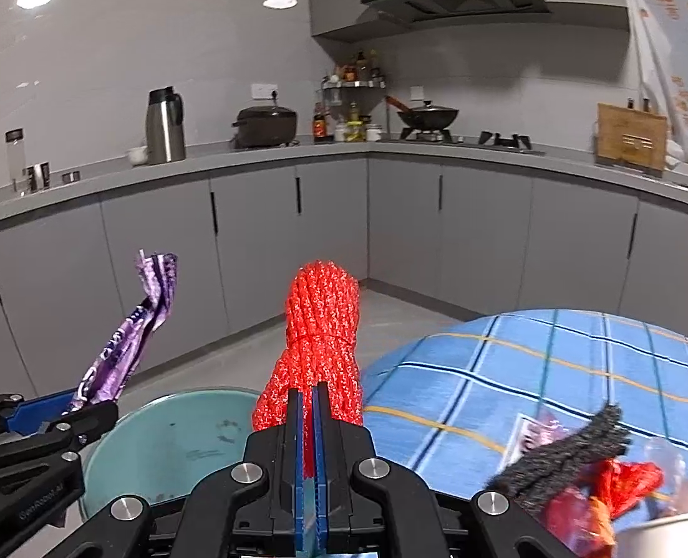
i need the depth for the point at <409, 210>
It's 1.73 m away.
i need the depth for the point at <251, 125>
It's 1.60 m away.
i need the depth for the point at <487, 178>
It's 1.42 m away.
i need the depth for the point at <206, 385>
It's 1.29 m away.
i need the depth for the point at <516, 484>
It's 0.19 m away.
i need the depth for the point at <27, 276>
It's 0.83 m away.
